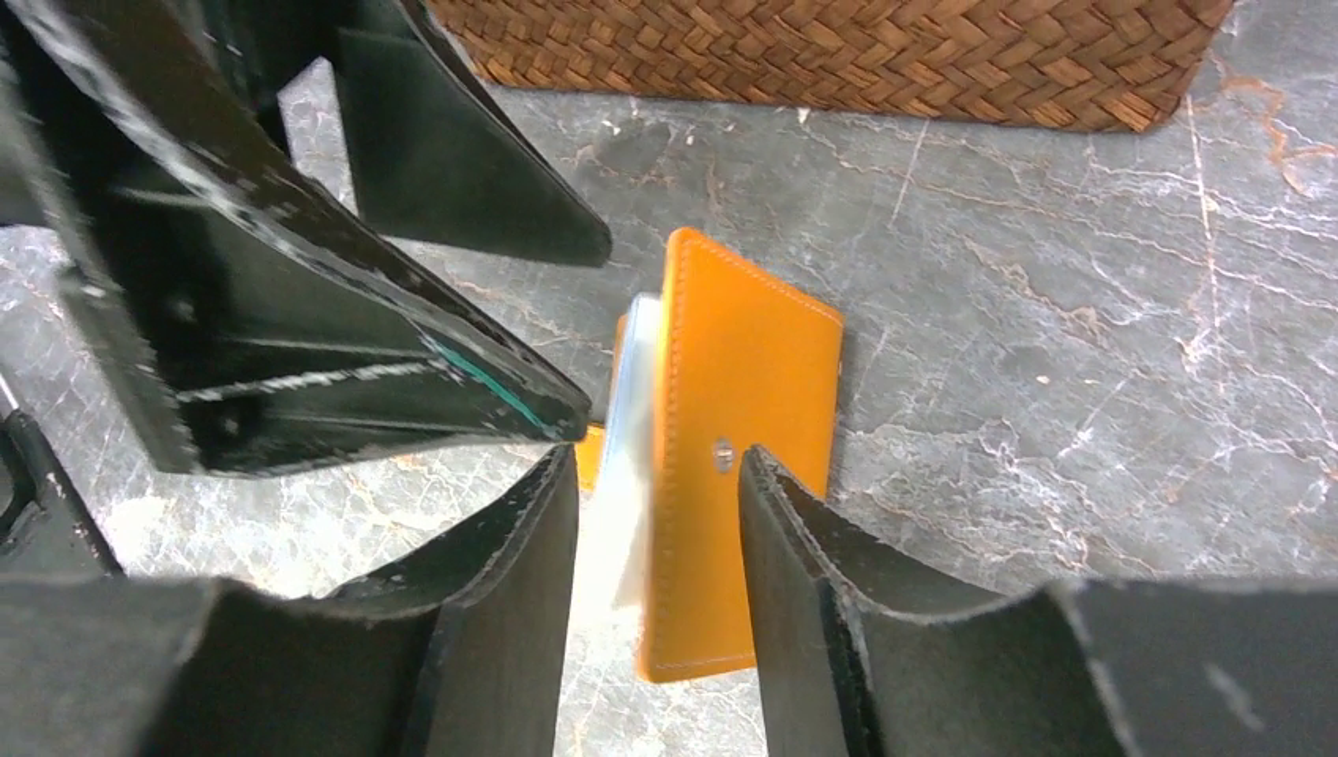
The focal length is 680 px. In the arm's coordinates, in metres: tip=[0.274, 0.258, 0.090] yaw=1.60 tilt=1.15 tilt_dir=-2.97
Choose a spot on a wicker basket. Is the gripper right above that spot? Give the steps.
Wicker basket: pixel (1061, 63)
Where the gripper would land: (667, 460)
Gap right in the image ~ 0.102 m
Gap up in the image ~ 0.110 m
Image right, in the arm's axes = (cos(yaw), sin(yaw)) = (cos(1.60), sin(1.60)) = (-0.029, 1.000)
Image up, in the arm's axes = (-sin(yaw), cos(yaw)) = (-1.000, -0.029)
Move = gap right * image right + gap up * image up = 0.102 * (-0.029, 1.000) + 0.110 * (-1.000, -0.029) = (-0.113, 0.099) m
Target = tip + move = (0.274, 0.258) + (-0.113, 0.099) = (0.161, 0.357) m
Distance to move = sqrt((-0.113)**2 + 0.099**2) = 0.150 m
Lined up (within 0.02 m)? 0.150 >= 0.02, so no
